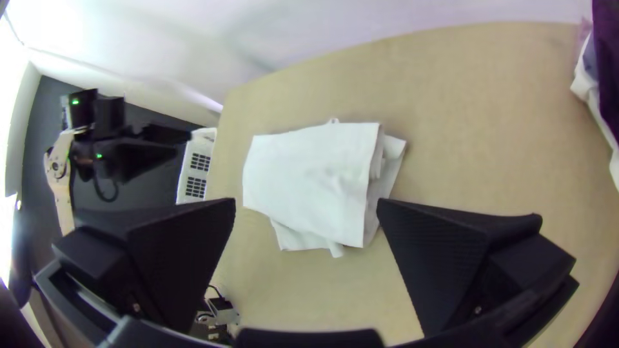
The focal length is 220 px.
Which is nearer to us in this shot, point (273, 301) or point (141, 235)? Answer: point (141, 235)
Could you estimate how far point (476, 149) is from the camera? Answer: about 21.2 cm
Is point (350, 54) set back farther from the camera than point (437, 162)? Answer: yes
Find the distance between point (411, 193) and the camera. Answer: about 26.2 cm
